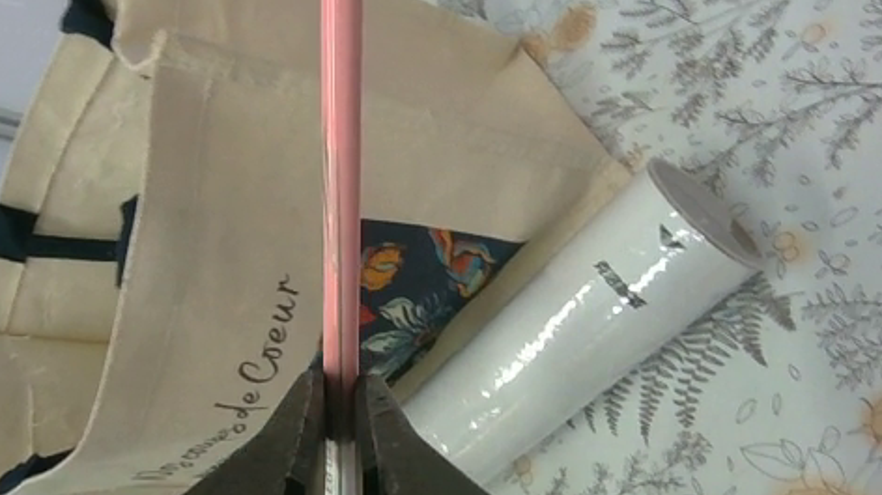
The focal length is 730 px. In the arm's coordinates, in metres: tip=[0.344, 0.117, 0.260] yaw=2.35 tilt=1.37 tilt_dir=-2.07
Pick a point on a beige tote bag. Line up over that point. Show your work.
Beige tote bag: pixel (141, 327)
Where the gripper would land: (336, 394)
Gap right in the image ~ -0.141 m
Gap up in the image ~ 0.054 m
Image right, in the arm's axes = (cos(yaw), sin(yaw)) = (cos(2.35), sin(2.35)) = (-0.703, 0.711)
Image up, in the arm's axes = (-sin(yaw), cos(yaw)) = (-0.711, -0.703)
Move = gap right * image right + gap up * image up = -0.141 * (-0.703, 0.711) + 0.054 * (-0.711, -0.703) = (0.061, -0.138) m
Goal = tip + move = (0.344, 0.117) + (0.061, -0.138) = (0.405, -0.021) m
Distance to move = sqrt(0.061**2 + (-0.138)**2) = 0.151 m
Lined up before the move (within 0.02 m)? 0.151 >= 0.02, so no
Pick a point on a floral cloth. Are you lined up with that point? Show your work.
Floral cloth: pixel (722, 0)
Where the gripper would land: (336, 394)
Gap right in the image ~ -0.006 m, after correcting for the viewing angle (in raw pixels, the point is right of the landing spot)
Gap up in the image ~ 0.228 m
Image right, in the arm's axes = (cos(yaw), sin(yaw)) = (cos(2.35), sin(2.35)) = (-0.703, 0.711)
Image up, in the arm's axes = (-sin(yaw), cos(yaw)) = (-0.711, -0.703)
Move = gap right * image right + gap up * image up = -0.006 * (-0.703, 0.711) + 0.228 * (-0.711, -0.703) = (-0.158, -0.165) m
Goal = tip + move = (0.344, 0.117) + (-0.158, -0.165) = (0.186, -0.048) m
Distance to move = sqrt((-0.158)**2 + (-0.165)**2) = 0.228 m
Lined up (within 0.02 m)? 0.228 >= 0.02, so no
